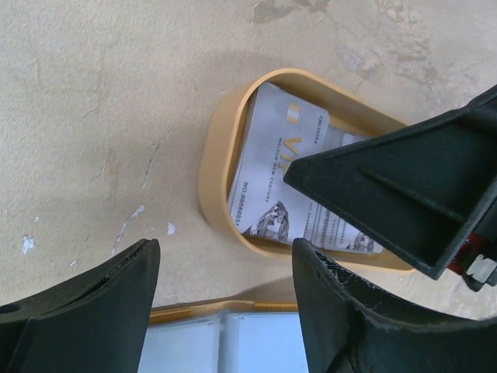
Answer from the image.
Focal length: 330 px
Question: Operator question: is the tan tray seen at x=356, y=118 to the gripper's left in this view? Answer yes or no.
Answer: no

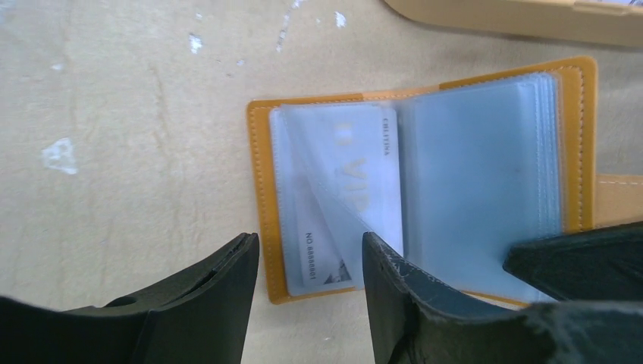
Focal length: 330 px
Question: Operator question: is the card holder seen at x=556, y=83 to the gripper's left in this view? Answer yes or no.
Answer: no

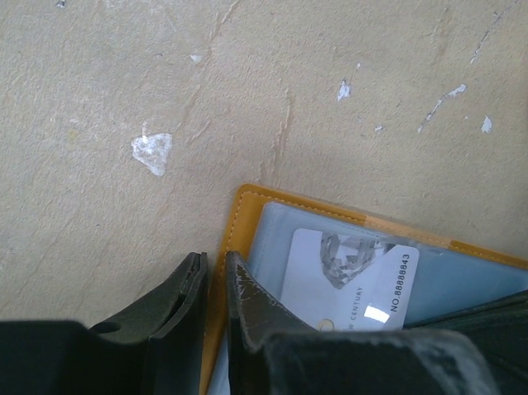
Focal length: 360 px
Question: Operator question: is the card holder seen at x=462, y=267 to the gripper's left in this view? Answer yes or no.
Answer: no

